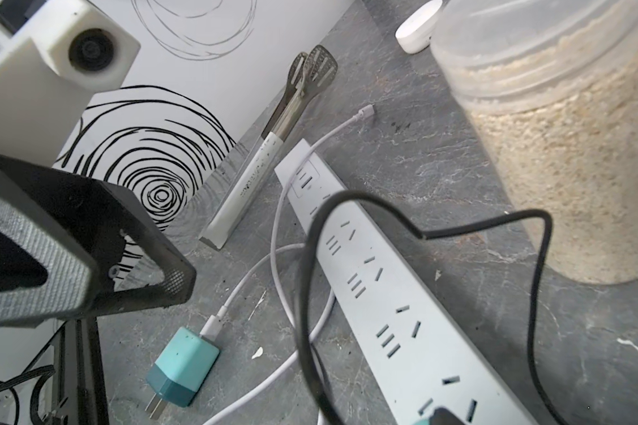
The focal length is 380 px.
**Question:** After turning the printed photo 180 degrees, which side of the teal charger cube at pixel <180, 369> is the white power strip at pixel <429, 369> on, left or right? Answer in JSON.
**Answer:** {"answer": "left"}

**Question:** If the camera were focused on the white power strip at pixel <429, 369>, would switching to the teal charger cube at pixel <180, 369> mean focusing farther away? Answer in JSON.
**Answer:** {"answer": "yes"}

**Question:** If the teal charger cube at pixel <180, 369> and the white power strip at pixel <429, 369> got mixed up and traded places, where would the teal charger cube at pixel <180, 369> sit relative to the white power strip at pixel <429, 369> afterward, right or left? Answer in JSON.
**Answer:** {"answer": "right"}

